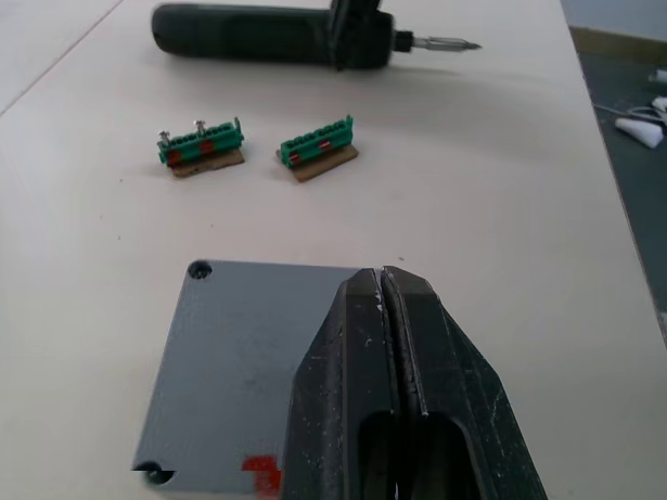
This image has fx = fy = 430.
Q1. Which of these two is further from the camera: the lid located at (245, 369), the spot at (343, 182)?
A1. the spot at (343, 182)

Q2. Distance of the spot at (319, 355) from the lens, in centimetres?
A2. roughly 6.9 centimetres

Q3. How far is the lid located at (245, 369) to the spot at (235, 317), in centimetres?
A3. roughly 1.7 centimetres

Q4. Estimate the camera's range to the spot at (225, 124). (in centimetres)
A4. roughly 23.8 centimetres

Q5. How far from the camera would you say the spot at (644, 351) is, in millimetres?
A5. roughly 181 millimetres

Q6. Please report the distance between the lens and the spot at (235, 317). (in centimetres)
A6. roughly 12.5 centimetres

